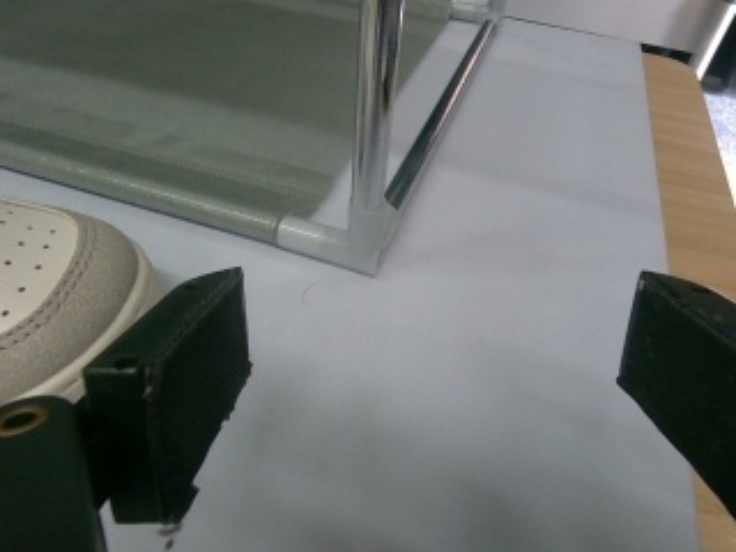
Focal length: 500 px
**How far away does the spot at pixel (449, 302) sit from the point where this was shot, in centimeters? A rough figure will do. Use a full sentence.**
The spot at pixel (449, 302) has a depth from the camera of 16 cm.

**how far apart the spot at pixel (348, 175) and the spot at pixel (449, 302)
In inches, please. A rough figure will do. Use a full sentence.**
The vector from the spot at pixel (348, 175) to the spot at pixel (449, 302) has a length of 3 in.

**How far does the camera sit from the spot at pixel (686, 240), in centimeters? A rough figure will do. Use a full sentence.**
The estimated depth of the spot at pixel (686, 240) from the camera is 21 cm.

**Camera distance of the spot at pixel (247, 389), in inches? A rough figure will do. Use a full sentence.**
The range from the camera to the spot at pixel (247, 389) is 5 in.

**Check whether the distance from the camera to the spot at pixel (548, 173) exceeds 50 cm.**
no

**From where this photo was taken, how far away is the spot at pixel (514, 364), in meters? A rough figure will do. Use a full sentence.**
The distance between the lens and the spot at pixel (514, 364) is 0.15 m.

